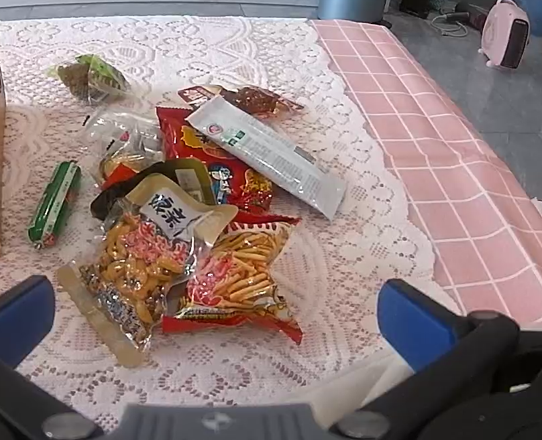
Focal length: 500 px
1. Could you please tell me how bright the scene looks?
Bright and evenly lit.
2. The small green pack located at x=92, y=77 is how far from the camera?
approximately 44.2 cm
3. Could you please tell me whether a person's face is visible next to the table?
No, there isn't one.
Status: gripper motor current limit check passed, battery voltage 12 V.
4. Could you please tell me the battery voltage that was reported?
The reported battery voltage is 12 V.
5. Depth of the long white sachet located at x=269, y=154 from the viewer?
approximately 40.7 cm
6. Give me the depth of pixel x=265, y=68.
approximately 56.9 cm
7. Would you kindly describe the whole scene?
Several packaged snacks and other wrapped items lie in a loose pile on a table covered with white lace over a pink checked cloth. Gripper fingers with blue pads reach in from the bottom of the view. A grey floor with a pink object on it can be seen at the top right.
